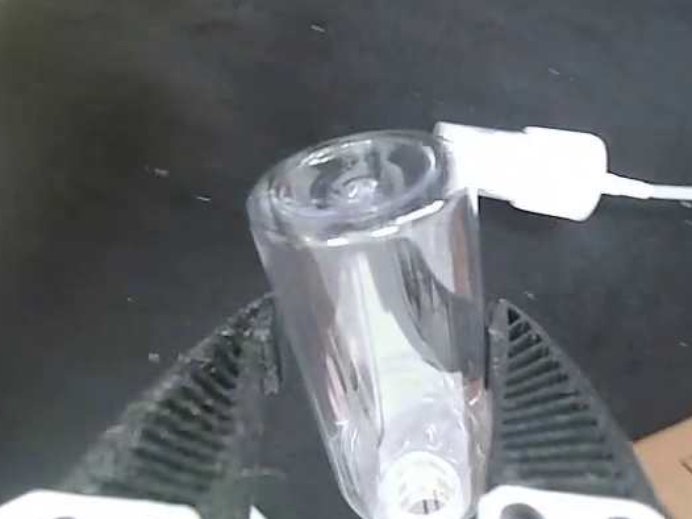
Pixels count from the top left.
how far away is the spot at pixel (499, 333) from the camera in this shot
Roughly is fine. Tell me briefly. -> Depth: 139 mm.
Which is at a greater distance from the camera, the spot at pixel (159, 501) or the spot at pixel (190, 50)? Tell me briefly. -> That's the spot at pixel (190, 50).
How far away does the spot at pixel (688, 262) sit from the point where this was shot? Roughly is fine. Tell me briefly. -> I'd say 180 mm.
In this picture, how far from the camera is the spot at pixel (558, 431)? Roughly is fine. Tell me briefly. -> About 110 mm.
